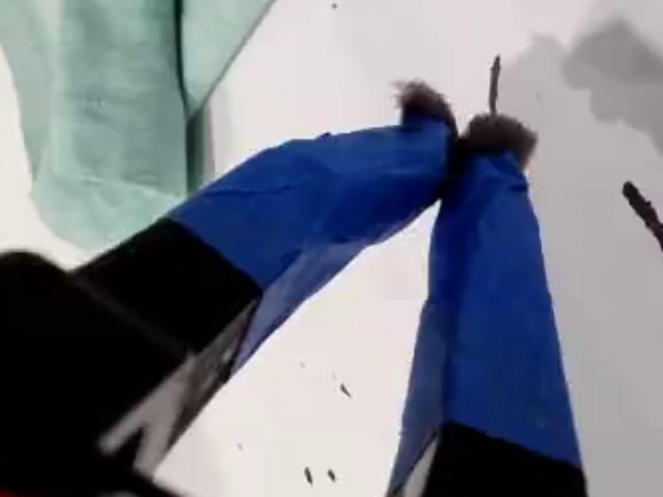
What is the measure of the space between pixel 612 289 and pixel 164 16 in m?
0.149

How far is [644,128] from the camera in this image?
0.156 m

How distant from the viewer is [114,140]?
27.6cm

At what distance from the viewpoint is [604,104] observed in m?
0.162

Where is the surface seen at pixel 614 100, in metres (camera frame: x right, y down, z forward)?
(0.047, -0.025, 0.160)

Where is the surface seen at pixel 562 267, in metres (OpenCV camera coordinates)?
(0.043, 0.004, 0.178)

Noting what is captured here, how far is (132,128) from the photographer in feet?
0.898

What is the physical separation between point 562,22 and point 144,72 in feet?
0.451

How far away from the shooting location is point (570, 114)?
16.7cm

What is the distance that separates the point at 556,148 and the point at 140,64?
13.6cm

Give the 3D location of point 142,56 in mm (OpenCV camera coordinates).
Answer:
(-50, -51, 268)

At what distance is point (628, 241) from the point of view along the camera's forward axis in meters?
0.165

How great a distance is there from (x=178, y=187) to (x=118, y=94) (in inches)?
1.16

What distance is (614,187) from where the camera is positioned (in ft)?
0.538

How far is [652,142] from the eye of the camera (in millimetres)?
156

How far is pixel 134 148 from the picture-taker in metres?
0.275
